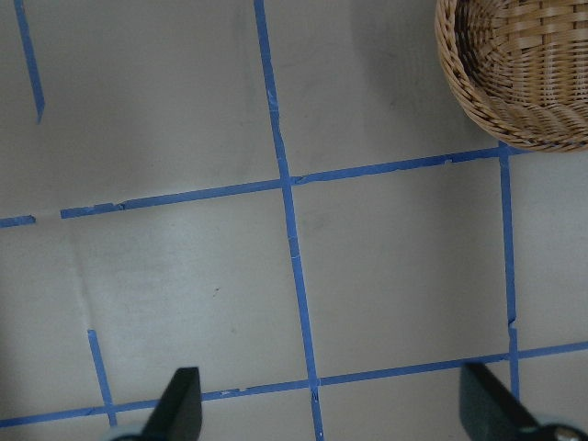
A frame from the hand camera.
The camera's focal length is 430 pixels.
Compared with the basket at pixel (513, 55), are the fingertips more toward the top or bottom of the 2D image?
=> Bottom.
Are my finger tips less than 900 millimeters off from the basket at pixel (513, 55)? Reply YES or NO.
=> YES.
